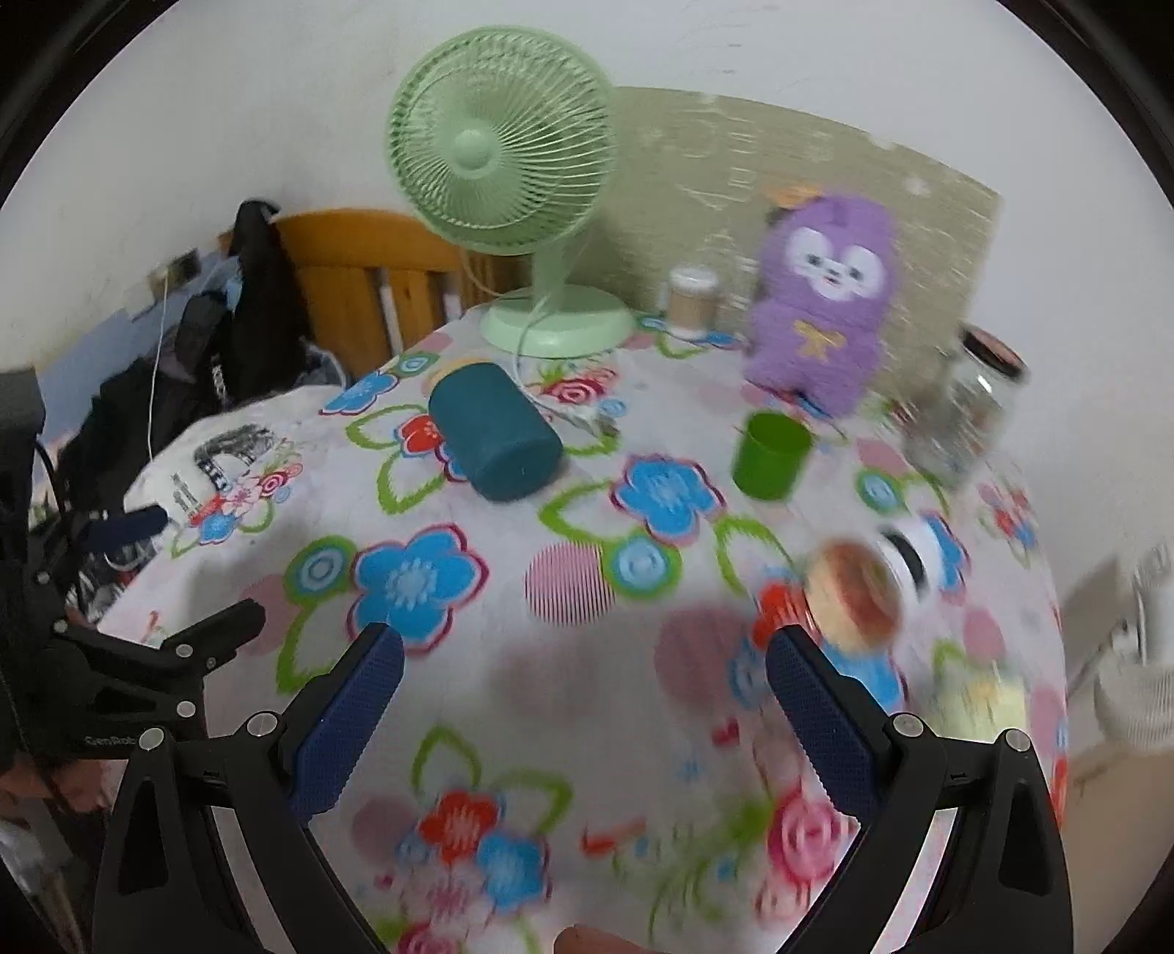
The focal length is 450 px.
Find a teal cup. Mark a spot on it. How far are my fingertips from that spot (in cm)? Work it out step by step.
Where the fingertips would meet: at (587, 625), depth: about 12.9 cm
Teal cup: at (494, 434), depth: about 27.5 cm
Ahead = object depth - fingertip depth = 27.5 - 12.9 = 14.6 cm
Right of the fingertips: about -5.7 cm
Down from the fingertips: about -7.8 cm
Distance = sqrt(ahead^2 + right^2 + down^2) = sqrt(14.6^2 + (-5.7)^2 + (-7.8)^2) = 17.5 cm
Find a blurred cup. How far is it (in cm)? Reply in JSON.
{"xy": [870, 588], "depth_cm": 21.3}
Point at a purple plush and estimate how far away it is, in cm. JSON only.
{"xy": [822, 309], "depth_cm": 33.7}
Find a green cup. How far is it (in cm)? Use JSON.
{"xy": [771, 456], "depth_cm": 28.0}
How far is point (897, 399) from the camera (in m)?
0.427
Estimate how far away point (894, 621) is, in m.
0.183
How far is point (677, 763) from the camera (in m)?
0.187
